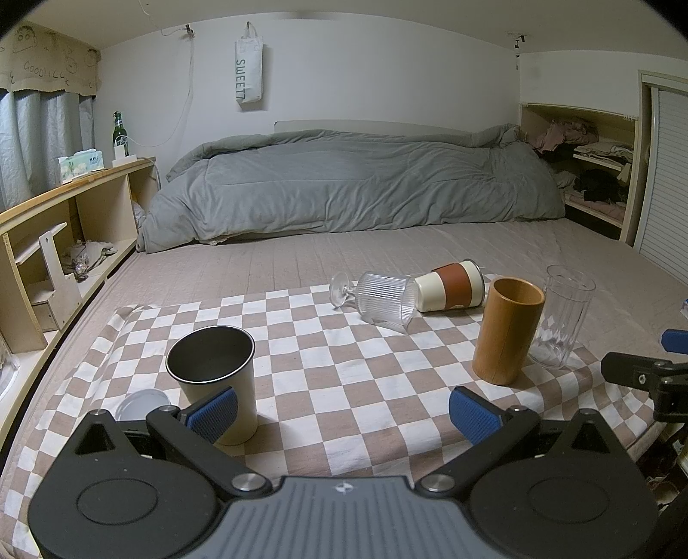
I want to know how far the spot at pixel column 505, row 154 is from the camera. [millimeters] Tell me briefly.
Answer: Approximately 1369 millimetres.
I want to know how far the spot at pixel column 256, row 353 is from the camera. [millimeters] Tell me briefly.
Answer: Approximately 420 millimetres.
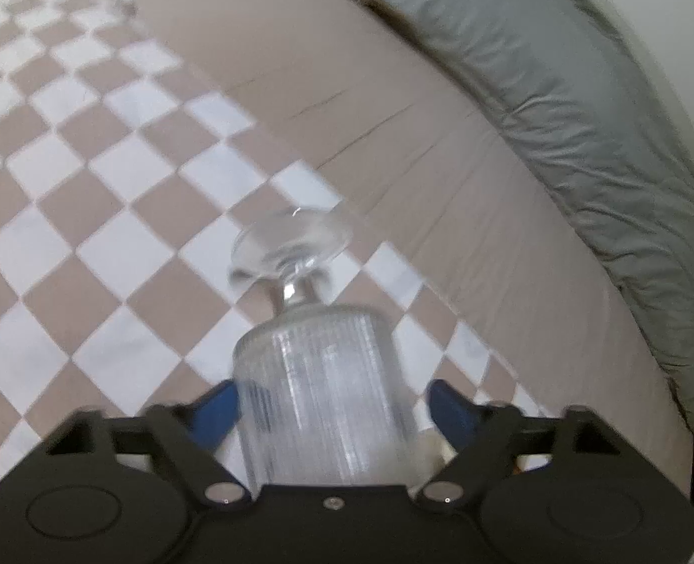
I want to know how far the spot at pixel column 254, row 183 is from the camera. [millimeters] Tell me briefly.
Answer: Approximately 213 millimetres.
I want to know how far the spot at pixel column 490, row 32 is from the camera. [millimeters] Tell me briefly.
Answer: Approximately 536 millimetres.
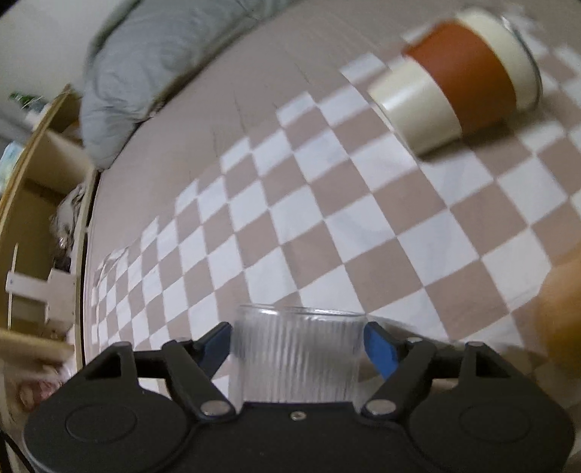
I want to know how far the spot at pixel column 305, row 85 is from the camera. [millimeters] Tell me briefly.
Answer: Approximately 398 millimetres.
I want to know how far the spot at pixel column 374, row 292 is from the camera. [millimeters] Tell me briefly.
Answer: Approximately 166 millimetres.
